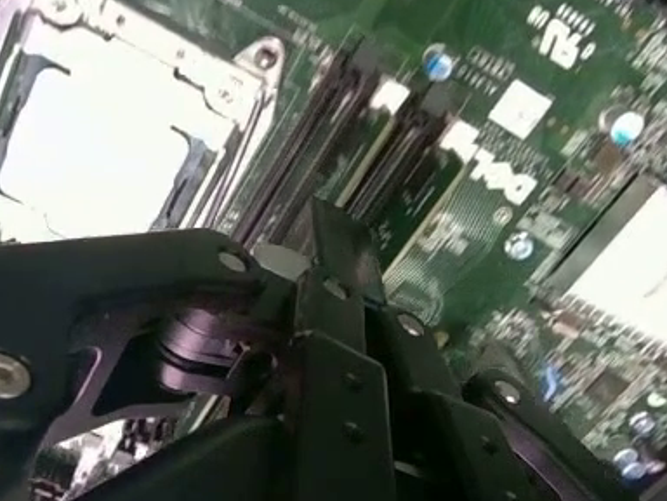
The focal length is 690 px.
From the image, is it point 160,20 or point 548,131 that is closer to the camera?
point 160,20

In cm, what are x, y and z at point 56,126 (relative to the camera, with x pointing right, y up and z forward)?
(-7.3, 3.3, 17.8)

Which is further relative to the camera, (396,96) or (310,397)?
(396,96)

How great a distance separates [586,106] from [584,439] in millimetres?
123

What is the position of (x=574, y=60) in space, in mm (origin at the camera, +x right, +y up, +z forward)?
(63, 50, 187)

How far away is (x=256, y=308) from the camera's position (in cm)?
11.8

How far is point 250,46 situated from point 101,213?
0.062 meters

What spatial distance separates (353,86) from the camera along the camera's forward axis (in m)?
0.170

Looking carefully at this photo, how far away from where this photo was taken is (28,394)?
6.9 centimetres

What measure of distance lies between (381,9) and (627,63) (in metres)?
0.067

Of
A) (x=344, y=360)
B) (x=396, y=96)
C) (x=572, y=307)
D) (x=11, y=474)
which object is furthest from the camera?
(x=572, y=307)

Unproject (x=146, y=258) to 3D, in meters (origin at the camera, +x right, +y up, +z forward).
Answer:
(-0.028, -0.001, 0.103)

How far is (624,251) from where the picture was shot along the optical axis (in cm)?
20.3

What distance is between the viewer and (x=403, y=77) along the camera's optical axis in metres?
0.184

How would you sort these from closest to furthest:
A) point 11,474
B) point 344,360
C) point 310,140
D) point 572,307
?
point 11,474 < point 344,360 < point 310,140 < point 572,307

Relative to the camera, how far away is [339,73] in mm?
181

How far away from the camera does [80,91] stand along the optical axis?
0.175 metres

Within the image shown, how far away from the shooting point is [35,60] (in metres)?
0.171

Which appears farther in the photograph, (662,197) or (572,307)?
(572,307)

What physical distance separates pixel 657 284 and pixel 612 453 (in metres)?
0.075

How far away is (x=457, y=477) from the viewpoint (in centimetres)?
8.9

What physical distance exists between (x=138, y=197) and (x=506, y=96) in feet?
0.341

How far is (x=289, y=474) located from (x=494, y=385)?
6.0 centimetres
